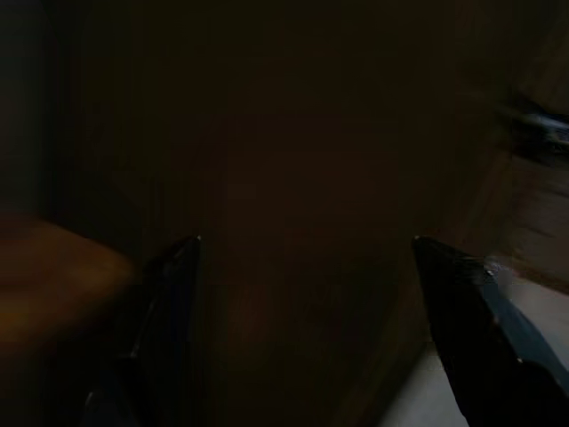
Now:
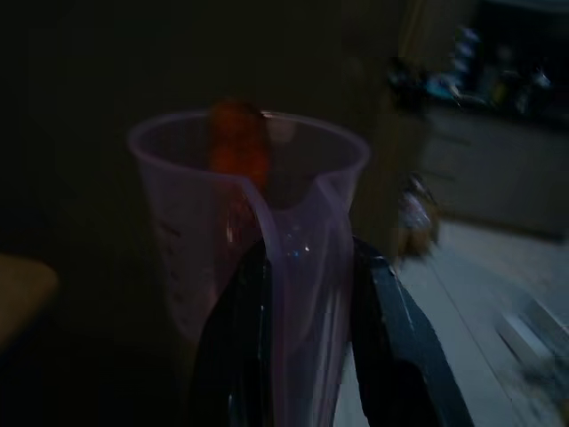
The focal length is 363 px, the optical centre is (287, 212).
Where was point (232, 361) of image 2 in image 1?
on the gripper
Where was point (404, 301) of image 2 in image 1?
on the gripper
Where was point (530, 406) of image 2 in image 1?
out of view
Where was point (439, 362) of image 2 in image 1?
on the gripper
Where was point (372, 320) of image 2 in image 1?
on the gripper
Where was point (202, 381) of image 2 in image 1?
on the gripper
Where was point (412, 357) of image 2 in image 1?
on the gripper
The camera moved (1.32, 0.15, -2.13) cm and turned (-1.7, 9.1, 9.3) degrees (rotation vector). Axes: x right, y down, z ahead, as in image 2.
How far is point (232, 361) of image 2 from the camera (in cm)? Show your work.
In image 1: it moves with the camera, so can't triangulate
Estimated depth: about 6.6 cm
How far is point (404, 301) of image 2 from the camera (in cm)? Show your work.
In image 1: it moves with the camera, so can't triangulate
Estimated depth: about 7.6 cm
